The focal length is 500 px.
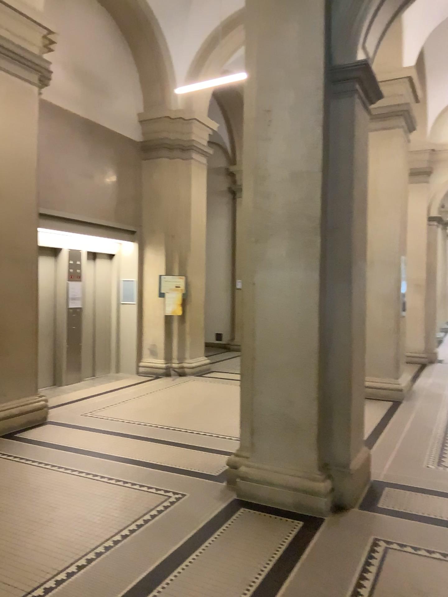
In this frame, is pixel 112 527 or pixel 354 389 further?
pixel 354 389

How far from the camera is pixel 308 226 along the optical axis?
3592 millimetres

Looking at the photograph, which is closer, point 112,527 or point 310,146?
point 112,527

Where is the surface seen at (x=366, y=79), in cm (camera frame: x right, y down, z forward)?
(105, -157, 365)

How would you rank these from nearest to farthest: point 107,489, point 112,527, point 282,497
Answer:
point 112,527 → point 282,497 → point 107,489

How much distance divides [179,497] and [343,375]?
1.52 meters

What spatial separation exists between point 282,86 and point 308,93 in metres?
0.22

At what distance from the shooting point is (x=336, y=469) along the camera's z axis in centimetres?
364

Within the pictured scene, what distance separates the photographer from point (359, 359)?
3.68 meters

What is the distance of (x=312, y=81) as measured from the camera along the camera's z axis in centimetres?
357

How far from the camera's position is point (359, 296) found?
365cm

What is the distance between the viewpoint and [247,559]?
2.86 metres

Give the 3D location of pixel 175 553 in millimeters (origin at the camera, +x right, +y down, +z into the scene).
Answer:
(-284, 1542, 2936)

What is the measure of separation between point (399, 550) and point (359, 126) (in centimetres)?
288

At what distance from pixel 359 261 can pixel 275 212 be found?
28.2 inches

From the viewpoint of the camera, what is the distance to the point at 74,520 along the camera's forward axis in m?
3.32

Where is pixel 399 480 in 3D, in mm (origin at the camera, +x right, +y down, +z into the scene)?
(1467, 1572, 4141)

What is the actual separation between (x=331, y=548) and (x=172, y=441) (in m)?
2.26

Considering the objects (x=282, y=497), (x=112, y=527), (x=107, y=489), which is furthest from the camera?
(x=107, y=489)

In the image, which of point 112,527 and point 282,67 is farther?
point 282,67

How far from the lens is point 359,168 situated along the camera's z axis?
367cm

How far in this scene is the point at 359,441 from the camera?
3.77m

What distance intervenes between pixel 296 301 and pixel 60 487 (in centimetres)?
232
